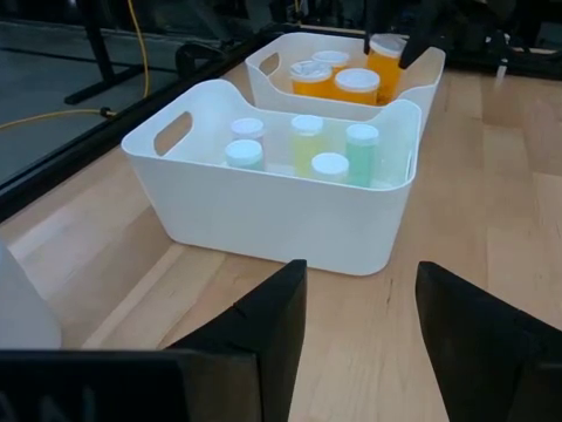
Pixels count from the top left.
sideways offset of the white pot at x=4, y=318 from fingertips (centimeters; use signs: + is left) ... +16.0
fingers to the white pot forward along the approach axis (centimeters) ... 4.9
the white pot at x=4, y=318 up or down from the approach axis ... down
